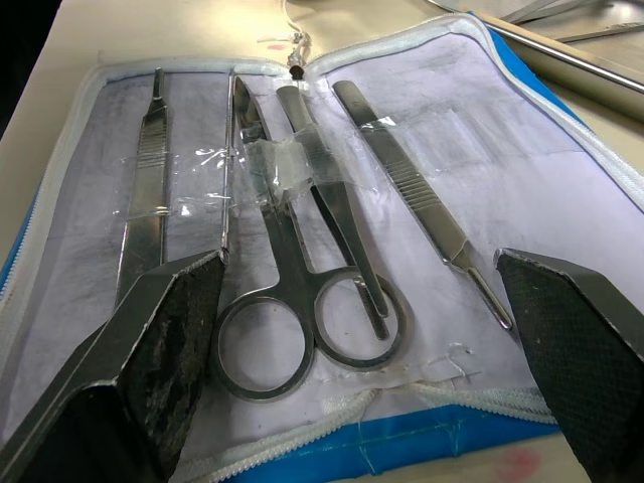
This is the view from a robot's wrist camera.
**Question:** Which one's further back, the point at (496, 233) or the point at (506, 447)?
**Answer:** the point at (496, 233)

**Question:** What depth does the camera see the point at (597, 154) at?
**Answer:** 12.5 centimeters

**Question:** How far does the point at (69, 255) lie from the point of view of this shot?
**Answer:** 10.2 centimeters

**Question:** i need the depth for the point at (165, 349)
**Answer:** 6.6 centimeters

